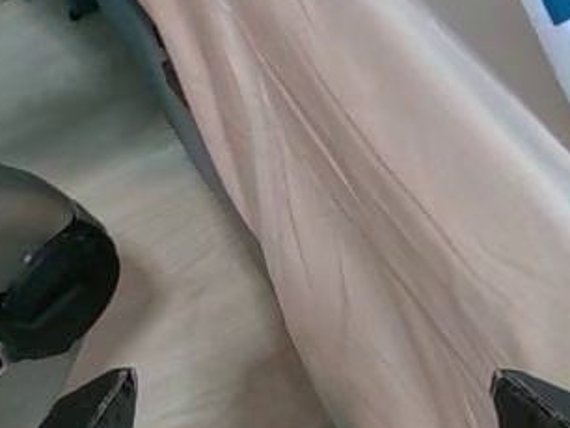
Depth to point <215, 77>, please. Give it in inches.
15.2
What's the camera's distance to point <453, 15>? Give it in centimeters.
24.2
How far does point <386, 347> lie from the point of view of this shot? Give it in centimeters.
32.3
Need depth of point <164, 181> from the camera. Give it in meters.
0.785
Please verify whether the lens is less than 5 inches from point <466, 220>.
No
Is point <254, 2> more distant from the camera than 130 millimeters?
Yes
